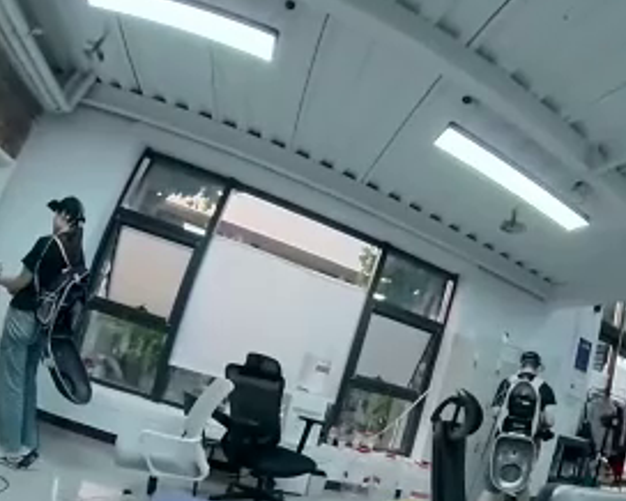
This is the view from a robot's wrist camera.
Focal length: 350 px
<question>Could you estimate how far pixel (376, 410) is from the camera (feet)? A rough figure will do.</question>
<answer>11</answer>
<question>Could you estimate how far pixel (597, 453) is from the camera (feet)? A rough figure will do.</question>
<answer>9</answer>
<question>Is pixel (261, 442) or pixel (226, 359) the nearer one?</question>
<answer>pixel (261, 442)</answer>
<question>Distance of pixel (334, 171) from the lens (feet)? A rough figure will do.</question>
<answer>12</answer>
